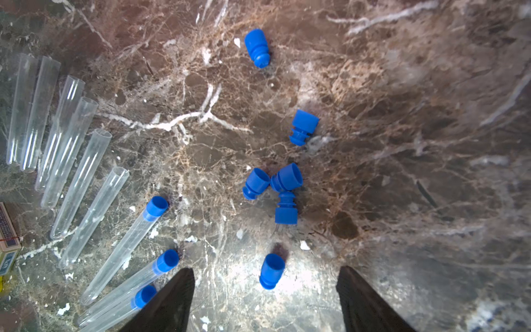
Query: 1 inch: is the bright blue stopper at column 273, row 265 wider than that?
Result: No.
